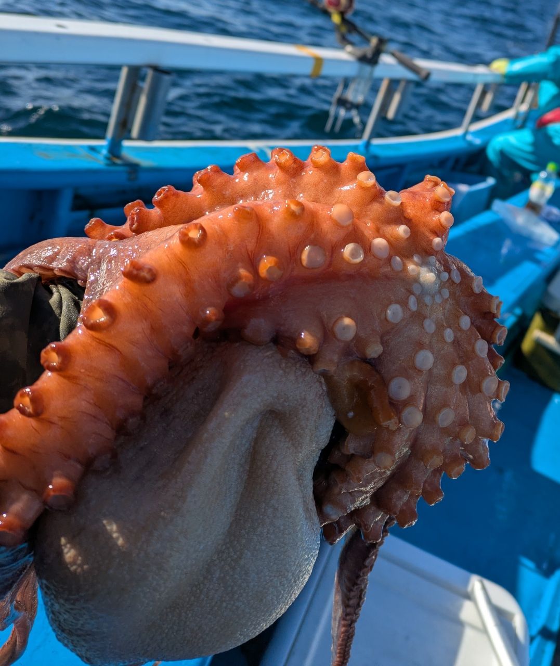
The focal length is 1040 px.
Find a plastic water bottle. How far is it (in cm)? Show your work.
Location: (543, 188)
Edges: (532, 209), (555, 162)
Span in pixels = sqrt((555 - 532)**2 + (209 - 162)**2) = 52 px
Actual span ~ 18.3 cm
Distance = focal length * actual span / span in pixels = 1040 * 18.3 / 52 = 366.0 cm
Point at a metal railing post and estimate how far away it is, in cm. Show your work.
Location: (121, 110)
Edges: (111, 156), (132, 67)
Span in pixels = sqrt((132 - 111)**2 + (156 - 67)**2) = 91 px
Actual span ~ 22.7 cm
Distance = focal length * actual span / span in pixels = 1040 * 22.7 / 91 = 259.4 cm
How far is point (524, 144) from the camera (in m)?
4.18
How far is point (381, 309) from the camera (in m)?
1.45
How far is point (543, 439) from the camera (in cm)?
302.5
